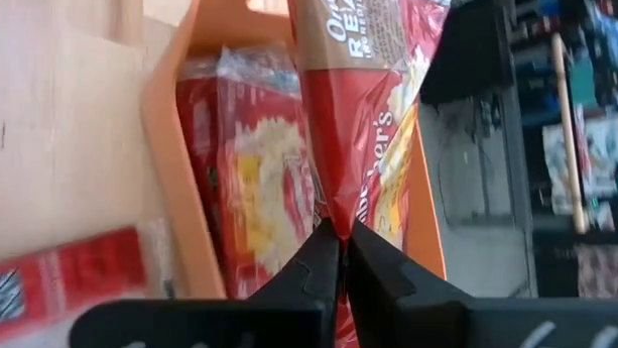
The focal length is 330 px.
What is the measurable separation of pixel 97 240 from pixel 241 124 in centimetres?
11.3

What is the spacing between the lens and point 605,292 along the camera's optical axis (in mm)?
2453

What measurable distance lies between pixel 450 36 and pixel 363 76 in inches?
87.97

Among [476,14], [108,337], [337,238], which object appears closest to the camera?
[108,337]

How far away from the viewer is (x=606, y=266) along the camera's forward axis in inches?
98.67

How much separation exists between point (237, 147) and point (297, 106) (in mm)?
62

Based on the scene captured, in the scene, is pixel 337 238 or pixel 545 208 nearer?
pixel 337 238

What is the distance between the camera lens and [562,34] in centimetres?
218.5

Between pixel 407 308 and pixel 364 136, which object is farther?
pixel 364 136

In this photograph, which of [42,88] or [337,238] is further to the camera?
[42,88]

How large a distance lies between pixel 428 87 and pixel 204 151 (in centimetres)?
219.7

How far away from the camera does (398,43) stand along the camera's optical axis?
105 millimetres

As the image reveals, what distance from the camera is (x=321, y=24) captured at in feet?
0.30

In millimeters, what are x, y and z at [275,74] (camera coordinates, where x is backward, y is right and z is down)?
(-239, -24, -73)

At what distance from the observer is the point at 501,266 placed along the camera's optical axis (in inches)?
121.73

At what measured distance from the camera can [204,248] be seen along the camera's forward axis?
0.18 meters

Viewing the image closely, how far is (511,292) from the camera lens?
10.648 feet

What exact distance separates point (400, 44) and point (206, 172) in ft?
0.46

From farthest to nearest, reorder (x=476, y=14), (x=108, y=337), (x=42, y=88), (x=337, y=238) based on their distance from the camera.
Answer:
(x=476, y=14), (x=42, y=88), (x=337, y=238), (x=108, y=337)

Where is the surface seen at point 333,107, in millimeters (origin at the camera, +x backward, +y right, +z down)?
(-91, 7, -19)

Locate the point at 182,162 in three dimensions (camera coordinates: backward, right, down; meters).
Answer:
(-0.175, -0.068, -0.006)

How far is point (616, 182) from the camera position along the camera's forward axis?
2157mm

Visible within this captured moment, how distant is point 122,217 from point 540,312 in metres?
0.24
